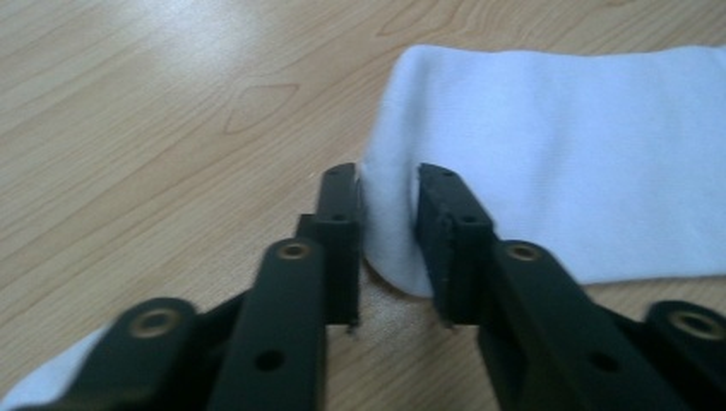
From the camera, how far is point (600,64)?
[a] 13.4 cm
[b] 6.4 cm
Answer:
a
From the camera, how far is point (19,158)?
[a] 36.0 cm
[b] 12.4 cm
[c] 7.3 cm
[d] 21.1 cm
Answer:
b
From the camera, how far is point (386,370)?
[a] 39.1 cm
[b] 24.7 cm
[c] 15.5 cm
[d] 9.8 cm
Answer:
d
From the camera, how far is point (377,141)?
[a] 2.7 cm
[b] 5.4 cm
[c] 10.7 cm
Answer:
c
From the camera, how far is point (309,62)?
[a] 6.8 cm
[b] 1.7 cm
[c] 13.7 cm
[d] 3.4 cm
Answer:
c
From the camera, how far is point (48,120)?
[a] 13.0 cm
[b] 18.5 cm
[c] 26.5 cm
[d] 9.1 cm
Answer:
a
